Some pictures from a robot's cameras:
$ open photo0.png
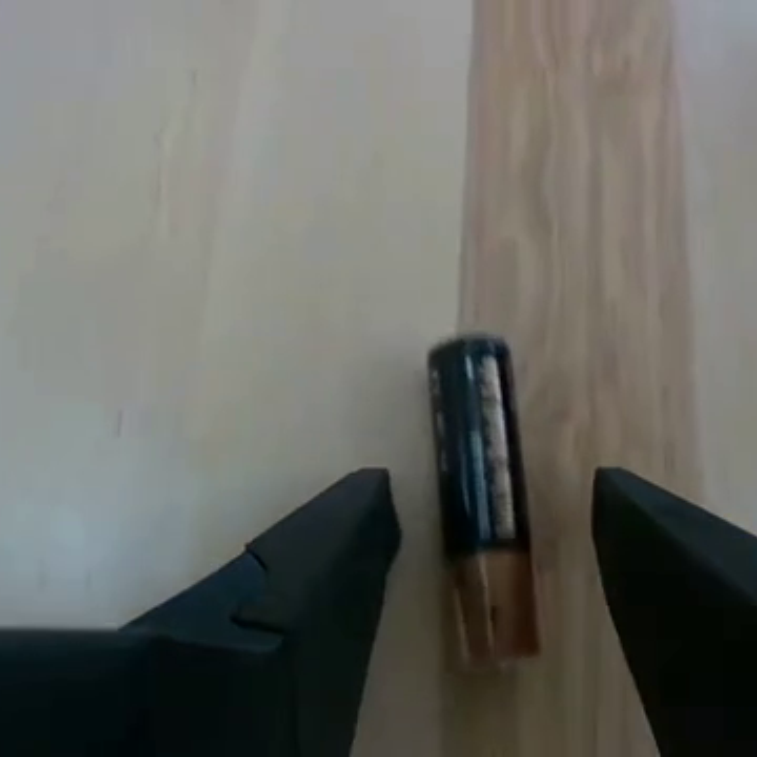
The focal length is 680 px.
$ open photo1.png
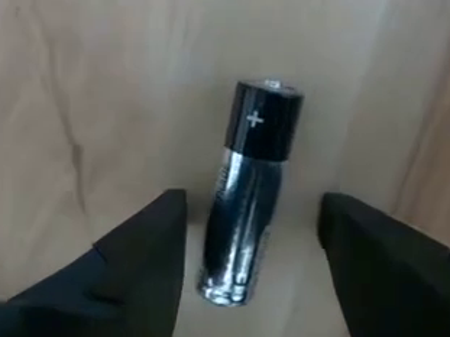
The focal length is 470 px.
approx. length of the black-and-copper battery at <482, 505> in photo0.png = 4.7 cm
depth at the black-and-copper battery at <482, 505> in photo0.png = 9.9 cm
